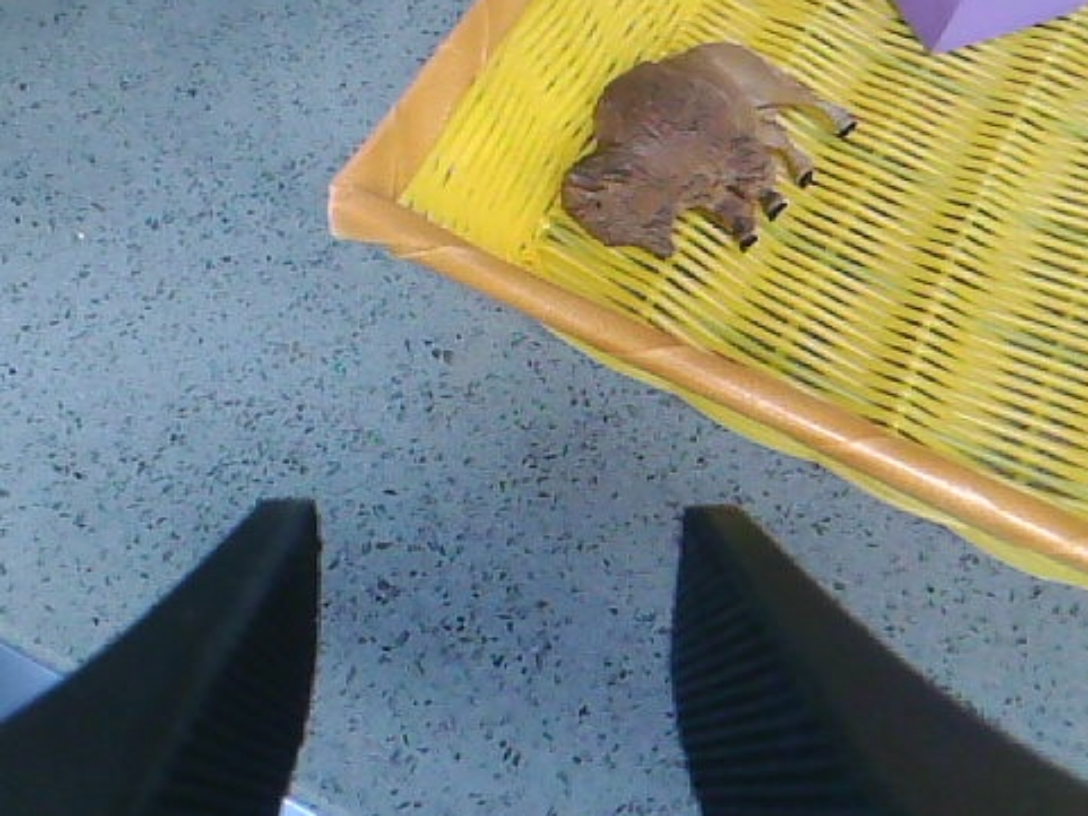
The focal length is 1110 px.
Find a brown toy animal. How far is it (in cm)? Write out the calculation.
Position in the image: (691, 132)
Edges: (602, 98), (780, 211)
Span in the image = sqrt((780 - 602)**2 + (211 - 98)**2) = 211 px
Real span ~ 6.0 cm
Distance from the camera = focal length * real span / span in the image = 1110 * 6.0 / 211 = 31.6 cm
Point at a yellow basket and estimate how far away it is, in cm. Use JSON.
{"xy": [962, 326], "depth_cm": 31.3}
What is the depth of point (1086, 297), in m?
0.32
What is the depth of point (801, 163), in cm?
33.1
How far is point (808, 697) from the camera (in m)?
0.08
